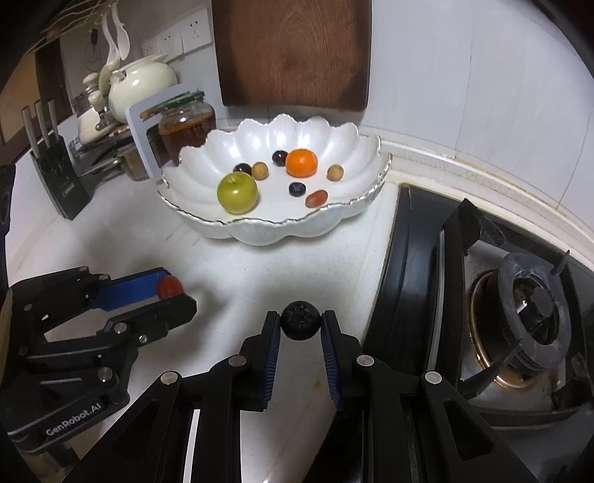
- Is the reddish jujube @ (316, 198) more than 60 centimetres from where the picture was taken?
[A] Yes
[B] No
- [B]
- The white scalloped bowl @ (334, 223) is how far from the camera?
[A] 5 centimetres
[B] 19 centimetres
[C] 10 centimetres
- [B]
- is the camera less than 50 centimetres away from the green apple @ (238, 194)
[A] No
[B] Yes
- [B]
